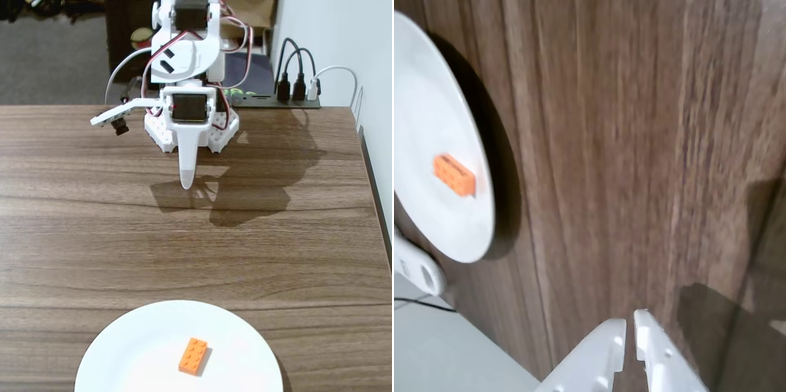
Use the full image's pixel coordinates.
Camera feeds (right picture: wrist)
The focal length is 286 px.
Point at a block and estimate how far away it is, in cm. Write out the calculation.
Pixel: (454, 176)
Edge pixels: (434, 158), (475, 192)
Size in the image = √((475 − 434)² + (192 − 158)²) = 53 px
Actual size ≈ 4.2 cm
Depth = focal length × actual size ÷ size in the image = 286 × 4.2 ÷ 53 = 22.7 cm
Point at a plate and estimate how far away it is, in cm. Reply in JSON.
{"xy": [404, 99], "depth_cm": 24.7}
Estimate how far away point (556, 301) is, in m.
0.225
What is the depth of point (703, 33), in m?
0.100
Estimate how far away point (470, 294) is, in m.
0.352
